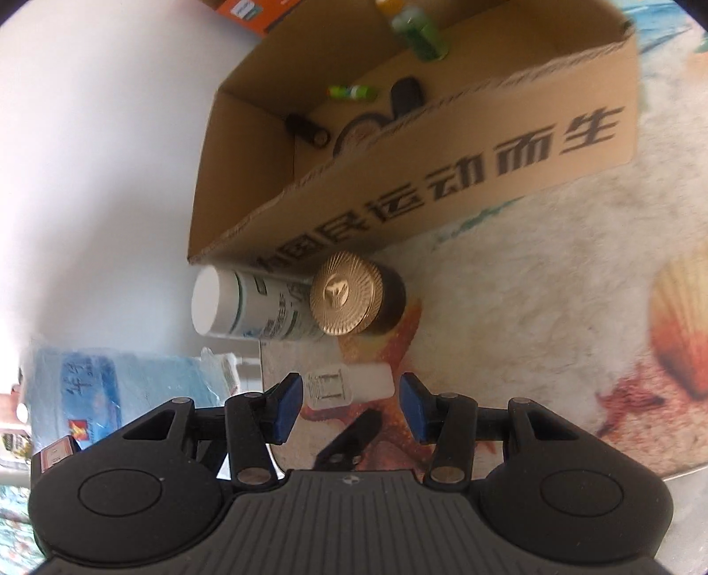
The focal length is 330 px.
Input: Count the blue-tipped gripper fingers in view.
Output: Two
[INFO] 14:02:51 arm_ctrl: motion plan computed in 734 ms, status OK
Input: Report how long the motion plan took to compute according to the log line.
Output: 734 ms
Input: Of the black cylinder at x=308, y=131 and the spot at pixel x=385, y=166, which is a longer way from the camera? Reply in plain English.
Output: The black cylinder at x=308, y=131, it's more distant.
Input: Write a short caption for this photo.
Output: Gripper above a cluttered seashell-print tabletop
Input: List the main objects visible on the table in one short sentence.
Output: There is an open cardboard box with small items inside, a white bottle, a dark jar with a gold lid, a small pale box, a small black object and a clear blue-labelled plastic package.
